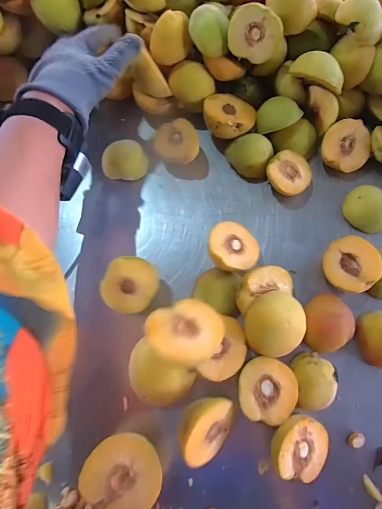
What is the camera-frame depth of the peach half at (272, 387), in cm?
32.5
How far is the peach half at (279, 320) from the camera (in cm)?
33.2
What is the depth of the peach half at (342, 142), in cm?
41.6
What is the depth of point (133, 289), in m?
0.336
